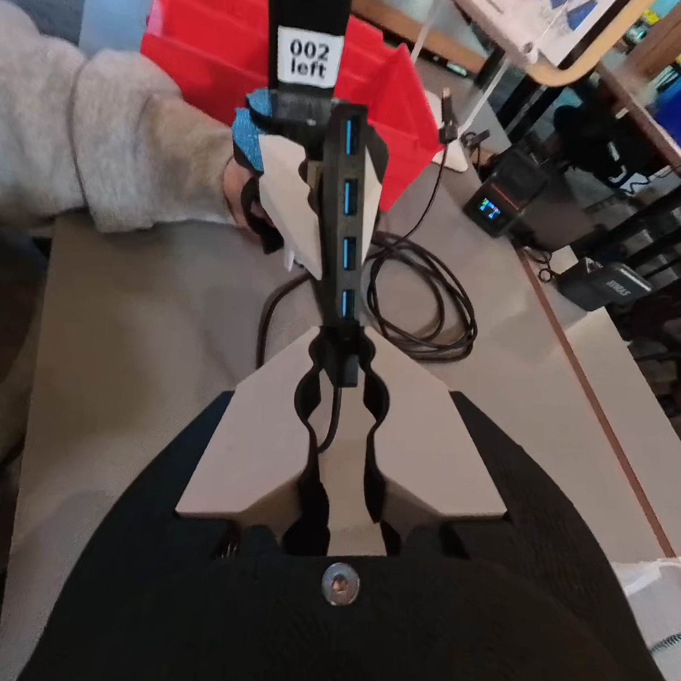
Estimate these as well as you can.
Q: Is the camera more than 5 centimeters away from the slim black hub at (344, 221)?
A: yep
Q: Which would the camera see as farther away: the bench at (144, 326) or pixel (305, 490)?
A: the bench at (144, 326)
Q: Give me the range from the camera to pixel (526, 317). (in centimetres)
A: 46.4 centimeters
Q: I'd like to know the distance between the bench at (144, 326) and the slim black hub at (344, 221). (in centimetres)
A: 20.1 centimeters
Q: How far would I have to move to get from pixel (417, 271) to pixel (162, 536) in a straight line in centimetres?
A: 39.9 centimeters
